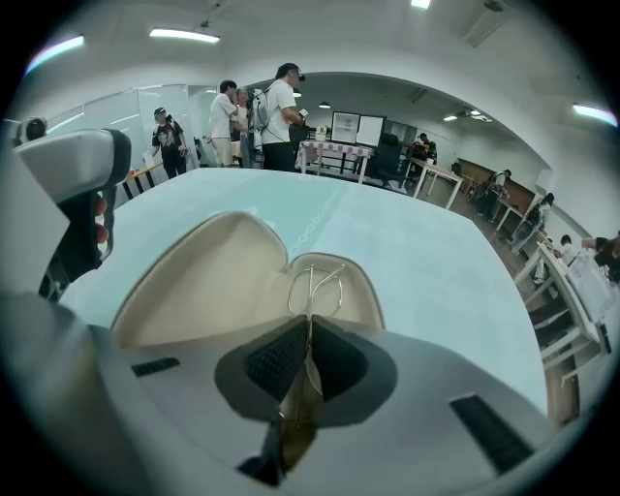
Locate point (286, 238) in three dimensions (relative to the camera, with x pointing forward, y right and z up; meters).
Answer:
(0.210, -0.034, 0.010)

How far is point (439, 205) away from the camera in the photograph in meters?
2.320

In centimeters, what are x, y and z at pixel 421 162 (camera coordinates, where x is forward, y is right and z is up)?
(200.8, 198.8, 148.6)

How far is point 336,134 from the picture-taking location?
1.884 metres

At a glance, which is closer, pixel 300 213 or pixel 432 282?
pixel 432 282

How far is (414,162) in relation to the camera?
2.269 meters

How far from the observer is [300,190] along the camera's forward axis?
34.5cm

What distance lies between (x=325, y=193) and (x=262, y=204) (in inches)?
6.00

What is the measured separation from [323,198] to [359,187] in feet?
0.469

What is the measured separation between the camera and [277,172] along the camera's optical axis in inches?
18.03

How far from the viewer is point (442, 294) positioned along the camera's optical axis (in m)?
0.146

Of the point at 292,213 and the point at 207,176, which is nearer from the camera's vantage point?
the point at 292,213

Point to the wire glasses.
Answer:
(315, 287)

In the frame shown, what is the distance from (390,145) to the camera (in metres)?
2.077

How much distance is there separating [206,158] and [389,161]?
4749 mm

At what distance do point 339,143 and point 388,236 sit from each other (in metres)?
2.268

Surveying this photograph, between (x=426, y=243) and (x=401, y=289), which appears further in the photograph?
(x=426, y=243)

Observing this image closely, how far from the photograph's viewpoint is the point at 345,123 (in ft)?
5.760
